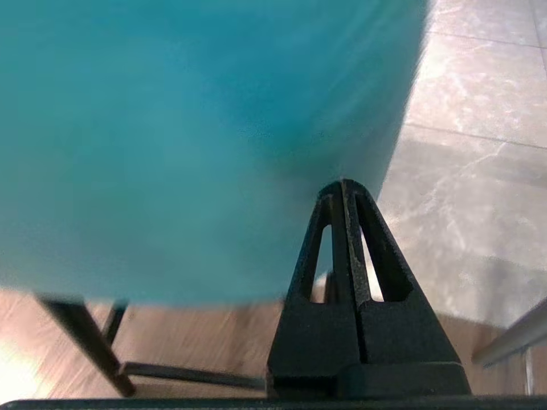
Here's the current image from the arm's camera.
does point column 516, row 210 sit closer to the lens than point column 504, row 303 does
Reply YES or NO.
NO.
depth of point column 480, row 179
(in centimetres) No need to be exact.
96 cm.
Which is more close to camera, point column 533, row 321 or point column 503, row 69?
Point column 533, row 321.
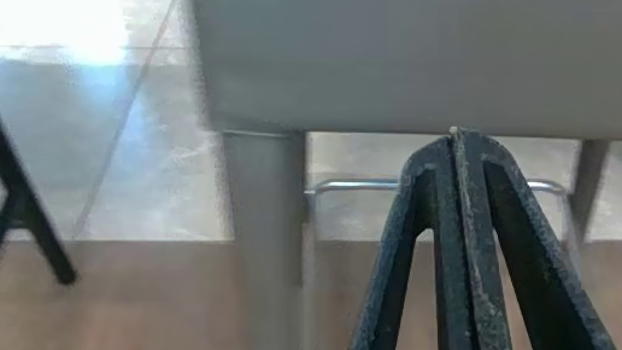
does point column 299, row 3 sit closer to the lens than point column 175, row 104 does
Reply YES or NO.
YES.
depth of point column 228, row 130
(in centimetres) No need to be exact.
48 cm.
Which is more close to camera, point column 141, row 261 or point column 122, row 93?
Point column 141, row 261.
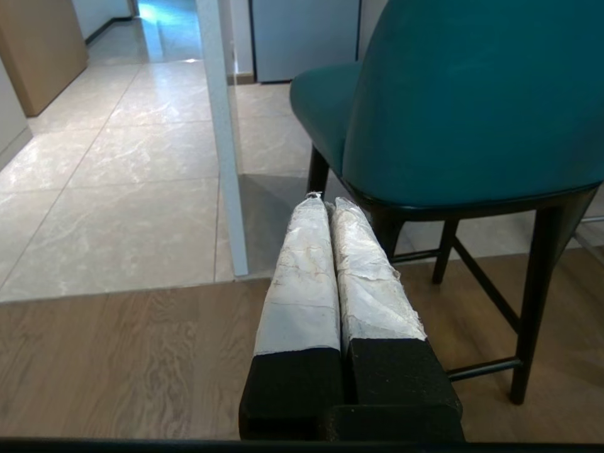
does point column 117, row 352 sit closer to the lens than point column 485, row 89 does
Reply YES or NO.
NO.
depth of point column 73, row 64
(in centimetres) No need to be exact.
263 cm.
Which is more close to camera, point column 90, row 233 or point column 115, row 345?
Point column 115, row 345.
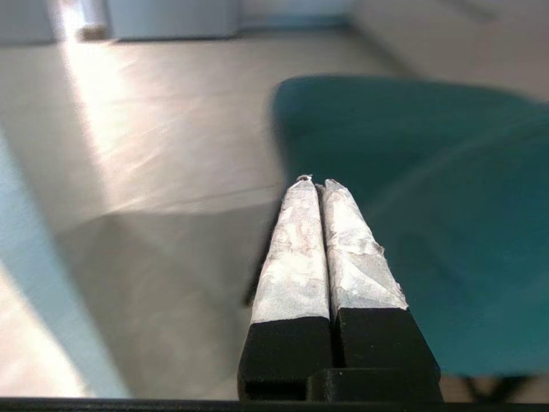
does point column 245, row 197 sit closer to the lens than point column 151, row 96 does
Reply YES or NO.
YES.
depth of point column 496, row 27
(in centimetres) No need to be exact.
141 cm.
Which is more close to camera, point column 214, row 220 or point column 159, row 56?
Point column 214, row 220.
